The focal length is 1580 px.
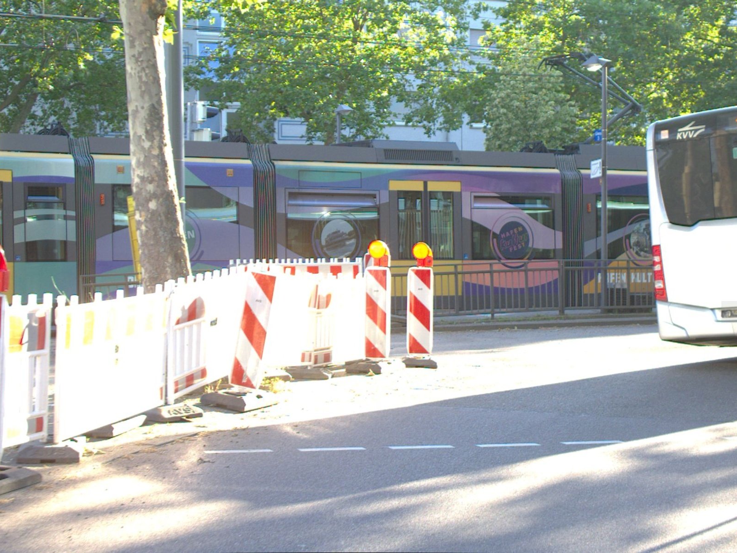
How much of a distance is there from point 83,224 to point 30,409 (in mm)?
16292

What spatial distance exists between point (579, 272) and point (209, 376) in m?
17.9

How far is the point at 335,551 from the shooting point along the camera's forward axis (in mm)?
8015

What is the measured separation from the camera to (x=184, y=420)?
12530 millimetres

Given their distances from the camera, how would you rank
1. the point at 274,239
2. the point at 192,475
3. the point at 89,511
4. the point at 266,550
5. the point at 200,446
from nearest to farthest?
1. the point at 266,550
2. the point at 89,511
3. the point at 192,475
4. the point at 200,446
5. the point at 274,239

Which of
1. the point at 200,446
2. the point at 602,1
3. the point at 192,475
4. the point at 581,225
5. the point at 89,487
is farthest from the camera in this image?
the point at 602,1

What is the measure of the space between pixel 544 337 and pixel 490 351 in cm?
290

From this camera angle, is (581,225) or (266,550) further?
(581,225)

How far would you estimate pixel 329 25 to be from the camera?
52.6 m

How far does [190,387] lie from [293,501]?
3881mm

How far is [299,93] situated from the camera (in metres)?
46.1

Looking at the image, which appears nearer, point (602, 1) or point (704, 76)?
point (602, 1)

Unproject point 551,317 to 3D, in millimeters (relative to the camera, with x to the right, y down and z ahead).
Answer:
(3123, 700, 26984)

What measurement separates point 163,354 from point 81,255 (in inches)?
537

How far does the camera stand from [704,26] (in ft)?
189

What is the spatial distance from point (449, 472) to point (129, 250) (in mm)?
16027

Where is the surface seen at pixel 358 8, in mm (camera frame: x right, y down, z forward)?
(-299, -8067, 47889)

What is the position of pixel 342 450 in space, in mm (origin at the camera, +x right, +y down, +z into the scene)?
(-196, 1275, 11652)

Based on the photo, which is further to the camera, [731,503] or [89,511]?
[731,503]

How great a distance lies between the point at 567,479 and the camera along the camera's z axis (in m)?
10.5

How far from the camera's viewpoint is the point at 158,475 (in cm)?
1033

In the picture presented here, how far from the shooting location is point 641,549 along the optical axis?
8.19 metres

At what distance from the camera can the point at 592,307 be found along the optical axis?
2749 centimetres
